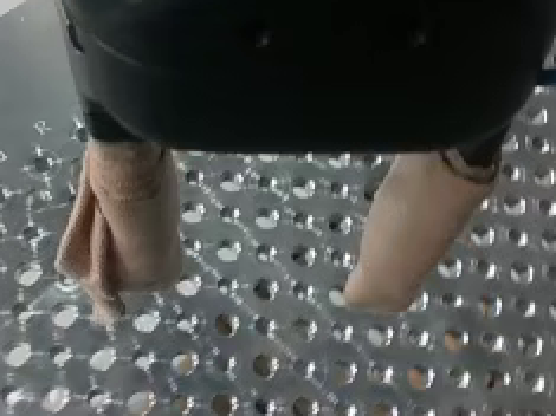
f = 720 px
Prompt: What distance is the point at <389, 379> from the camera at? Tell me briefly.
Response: Roughly 260 mm.

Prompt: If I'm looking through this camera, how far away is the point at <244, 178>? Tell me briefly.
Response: 279 mm, roughly.

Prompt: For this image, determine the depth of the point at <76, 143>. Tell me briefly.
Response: Maybe 273 mm.

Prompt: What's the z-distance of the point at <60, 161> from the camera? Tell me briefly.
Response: Estimated at 269 mm.

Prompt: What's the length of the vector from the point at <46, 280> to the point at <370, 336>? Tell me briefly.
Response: That's roughly 120 mm.

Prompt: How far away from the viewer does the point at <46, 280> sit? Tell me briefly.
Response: 251 mm, roughly.

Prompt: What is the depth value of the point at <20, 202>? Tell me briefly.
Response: Close to 260 mm.

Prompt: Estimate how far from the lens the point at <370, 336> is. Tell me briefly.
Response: Its depth is about 268 mm.

